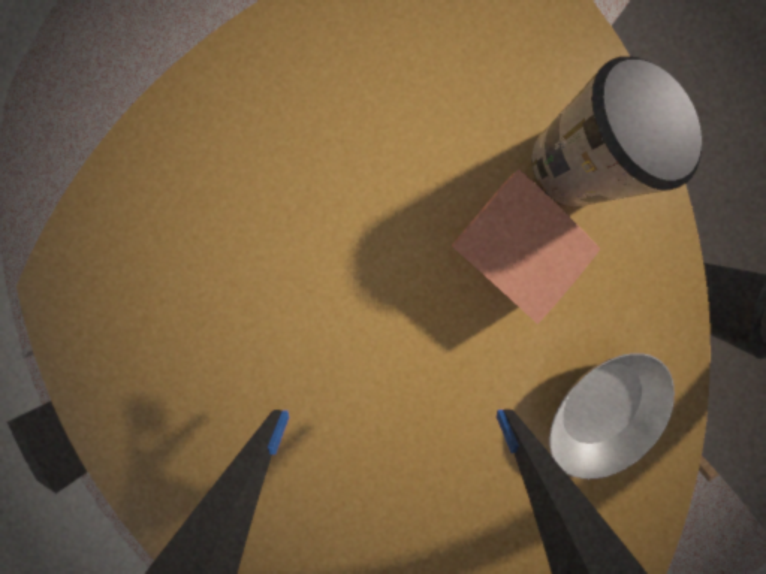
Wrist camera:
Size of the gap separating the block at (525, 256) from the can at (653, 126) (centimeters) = 1.5 cm
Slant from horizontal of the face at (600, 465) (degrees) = 59°
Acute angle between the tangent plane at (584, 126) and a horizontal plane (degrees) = 90°
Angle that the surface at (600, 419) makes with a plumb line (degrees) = 90°
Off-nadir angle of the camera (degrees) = 15°
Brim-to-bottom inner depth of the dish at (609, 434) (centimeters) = 2.9 cm
